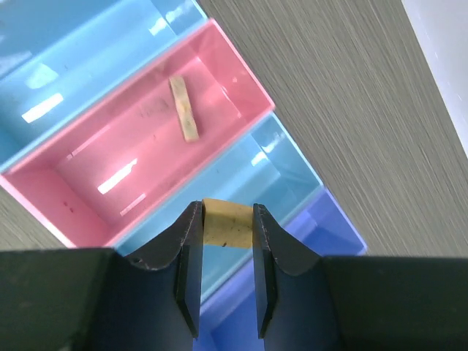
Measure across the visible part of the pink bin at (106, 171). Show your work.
Physical size ~ 16.5 cm
Edges: (41, 221), (246, 66)
Apparent size = sqrt((246 - 41)**2 + (221 - 66)**2) = 257 px
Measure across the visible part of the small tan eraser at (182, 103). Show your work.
Physical size ~ 5.5 cm
Edges: (175, 76), (192, 141)
Apparent size = sqrt((192 - 175)**2 + (141 - 76)**2) = 67 px
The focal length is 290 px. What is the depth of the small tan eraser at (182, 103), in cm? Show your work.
Distance = focal length * physical size / apparent size = 290 * 5.5 / 67 = 23.8 cm
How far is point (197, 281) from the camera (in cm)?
11.1
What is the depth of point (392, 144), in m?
0.33
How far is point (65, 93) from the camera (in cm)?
23.1
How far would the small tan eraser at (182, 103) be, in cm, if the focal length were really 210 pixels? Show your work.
Distance = focal length * physical size / apparent size = 210 * 5.5 / 67 = 17.2 cm
